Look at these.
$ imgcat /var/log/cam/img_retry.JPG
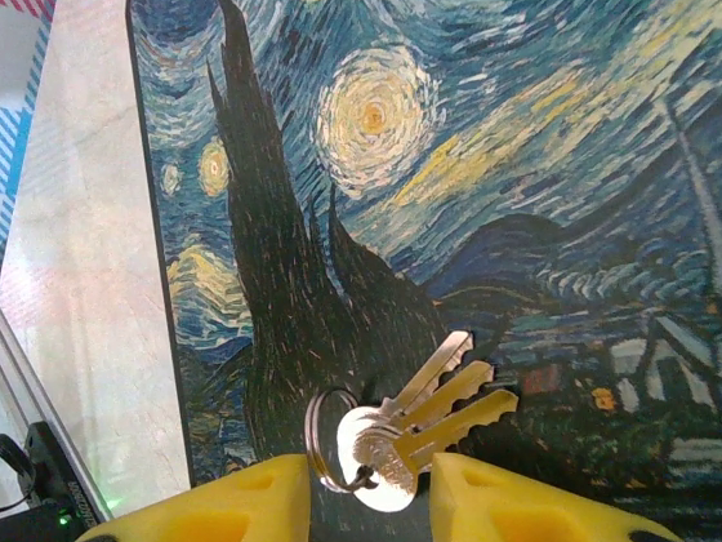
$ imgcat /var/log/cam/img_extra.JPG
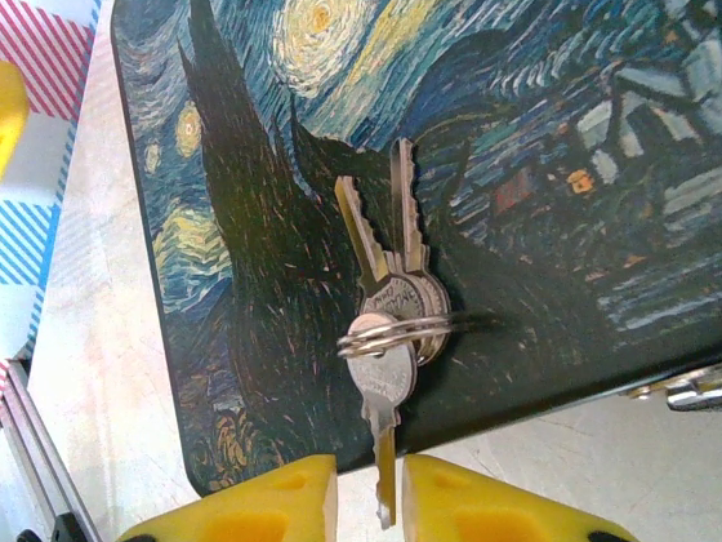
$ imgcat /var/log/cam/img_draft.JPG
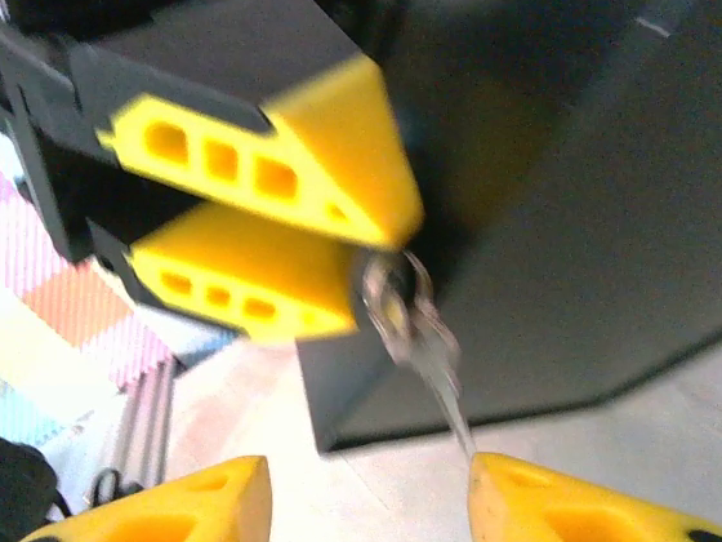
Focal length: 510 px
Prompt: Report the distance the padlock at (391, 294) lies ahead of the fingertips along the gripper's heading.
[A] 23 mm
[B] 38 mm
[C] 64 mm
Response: B

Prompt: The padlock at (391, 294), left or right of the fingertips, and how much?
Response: 6 mm to the right

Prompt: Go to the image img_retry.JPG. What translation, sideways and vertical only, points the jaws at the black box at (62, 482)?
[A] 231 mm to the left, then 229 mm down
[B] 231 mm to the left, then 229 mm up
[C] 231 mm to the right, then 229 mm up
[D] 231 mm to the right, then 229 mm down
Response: A

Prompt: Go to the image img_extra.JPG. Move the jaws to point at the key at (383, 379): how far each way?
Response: 3 mm to the right, then 20 mm up

